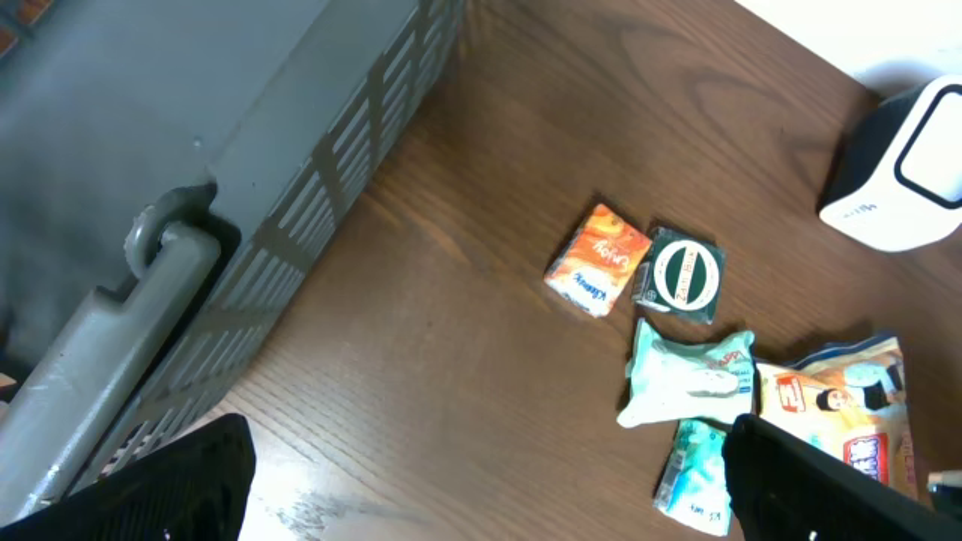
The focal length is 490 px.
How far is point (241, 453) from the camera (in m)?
0.095
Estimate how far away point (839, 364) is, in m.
0.393
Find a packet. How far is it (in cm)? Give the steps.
Position in the image: (693, 380)
Edges: (627, 373), (752, 385)
Span in pixels = sqrt((752 - 627)^2 + (385 - 373)^2) = 126 px
Actual span ≈ 9.9 cm
Distance from the camera = focal length * actual span / span in pixels = 490 * 9.9 / 126 = 38.5 cm
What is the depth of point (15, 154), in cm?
32.4
